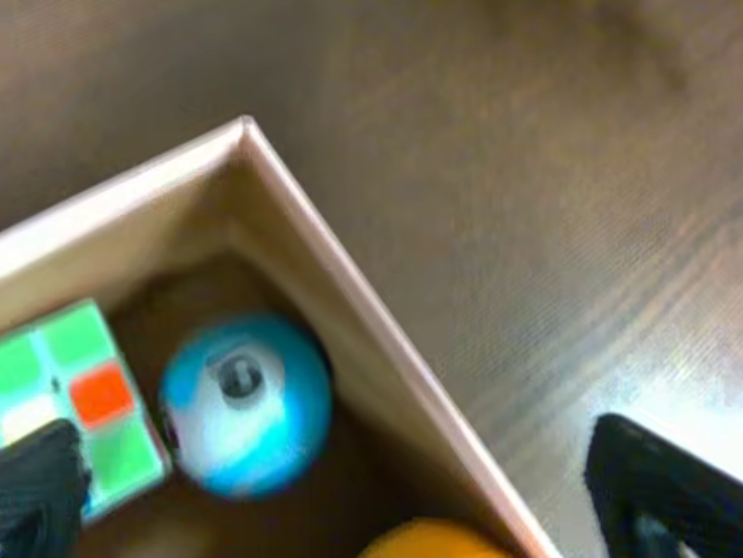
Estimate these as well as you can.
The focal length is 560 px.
**Question:** Which side of the fingers is the blue ball near (246, 392) on, and how far over?
Options: left 2.8cm | right 2.8cm
**Answer:** left 2.8cm

**Question:** In this image, how far are the gripper's fingertips from the colourful puzzle cube near (48, 375)?
Options: 5.2cm | 10.7cm | 2.5cm
**Answer:** 10.7cm

**Question:** How far is the blue ball near (246, 392) beyond where the jaws currently end, along the gripper axis?
Options: 3.4cm | 1.9cm | 6.1cm
**Answer:** 6.1cm

